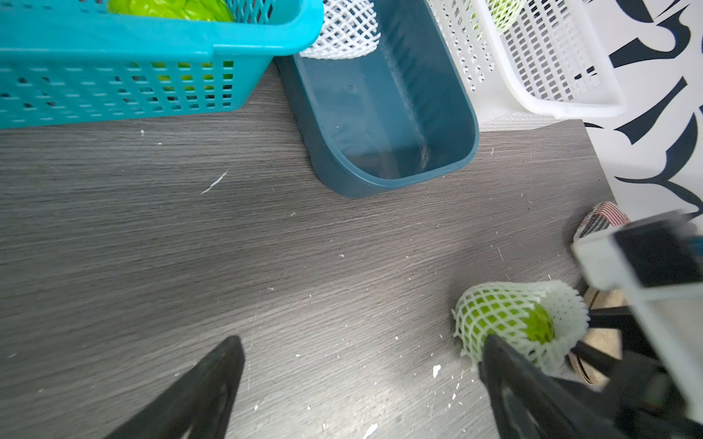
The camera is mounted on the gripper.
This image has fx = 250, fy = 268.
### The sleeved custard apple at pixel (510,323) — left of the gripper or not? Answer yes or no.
No

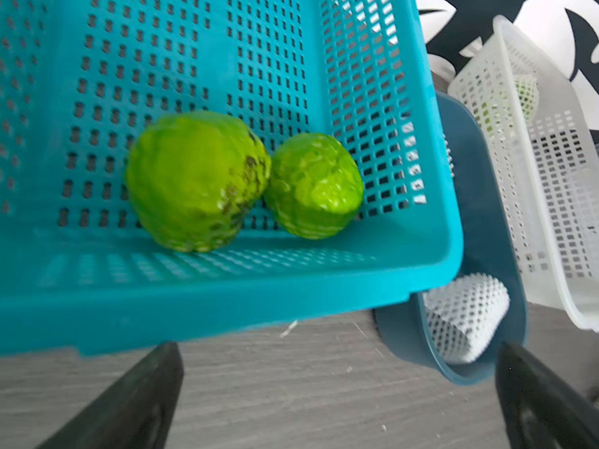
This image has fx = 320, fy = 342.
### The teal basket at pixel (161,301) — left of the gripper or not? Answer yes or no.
Yes

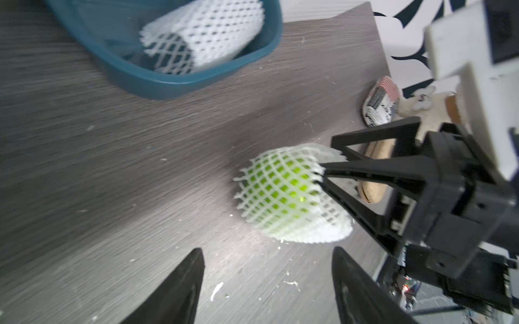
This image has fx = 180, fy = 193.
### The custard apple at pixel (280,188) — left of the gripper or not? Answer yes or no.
No

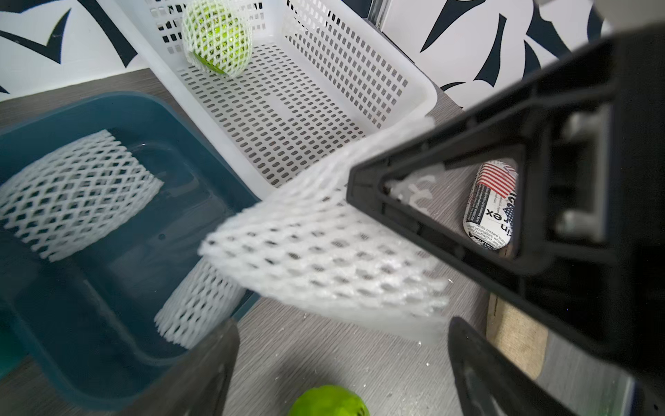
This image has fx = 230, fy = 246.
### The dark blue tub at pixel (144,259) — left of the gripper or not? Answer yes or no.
Yes

